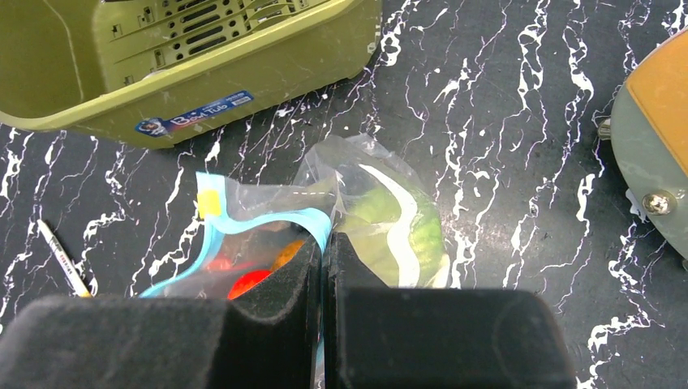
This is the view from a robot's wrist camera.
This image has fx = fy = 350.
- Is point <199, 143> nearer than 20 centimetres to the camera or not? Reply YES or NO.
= NO.
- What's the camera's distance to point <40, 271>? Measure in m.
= 0.455
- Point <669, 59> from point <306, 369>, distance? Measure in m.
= 0.315
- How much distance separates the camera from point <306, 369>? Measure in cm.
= 9.2
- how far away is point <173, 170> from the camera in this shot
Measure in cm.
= 44.4
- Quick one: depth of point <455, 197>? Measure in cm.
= 39.0
